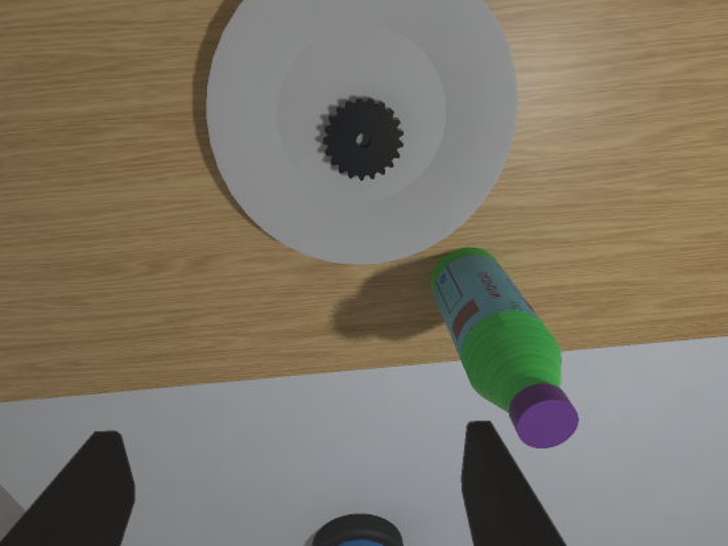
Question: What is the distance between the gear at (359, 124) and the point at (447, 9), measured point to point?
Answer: 83 mm

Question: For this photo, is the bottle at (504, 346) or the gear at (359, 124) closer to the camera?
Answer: The bottle

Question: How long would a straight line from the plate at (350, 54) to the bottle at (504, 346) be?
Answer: 200 mm

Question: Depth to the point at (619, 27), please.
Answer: 348 mm

